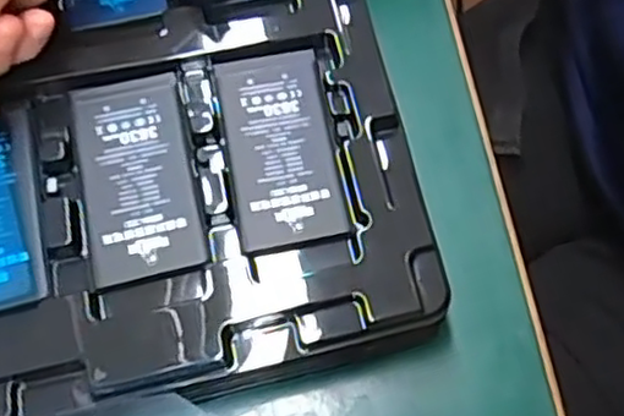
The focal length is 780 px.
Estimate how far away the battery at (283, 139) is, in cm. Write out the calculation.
Edges: (255, 57), (297, 247)
Physical size ≈ 8.1 cm
Size in pixels = √((297 − 255)² + (247 − 57)²) = 195 px
Depth = focal length × physical size / size in pixels = 780 × 8.1 / 195 = 32.4 cm
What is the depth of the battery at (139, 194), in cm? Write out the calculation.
Edges: (117, 82), (156, 278)
Physical size ≈ 8.0 cm
Size in pixels = √((156 − 117)² + (278 − 82)²) = 200 px
Depth = focal length × physical size / size in pixels = 780 × 8.0 / 200 = 31.2 cm
